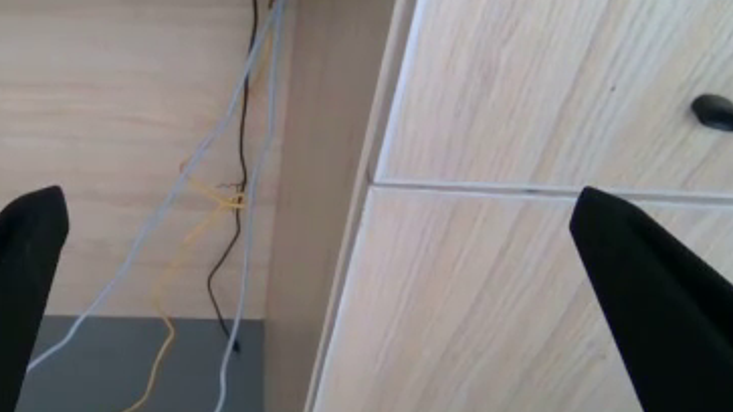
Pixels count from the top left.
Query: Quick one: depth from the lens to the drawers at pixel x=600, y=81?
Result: It's 0.316 m away.
